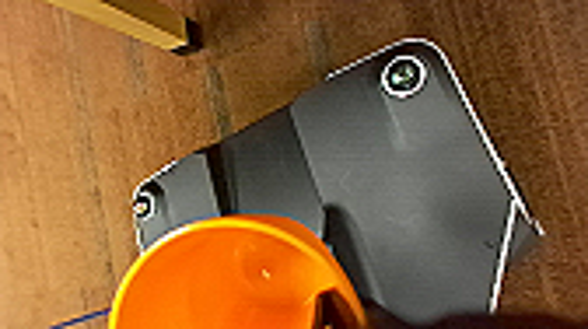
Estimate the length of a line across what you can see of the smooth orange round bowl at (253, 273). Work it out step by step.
Real size ~ 9.2 cm
Endpoints: (127, 273), (344, 273)
Size in pixels = 344 - 127 = 217 px
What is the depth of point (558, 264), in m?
0.587
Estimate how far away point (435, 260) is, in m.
0.398
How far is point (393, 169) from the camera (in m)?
0.427
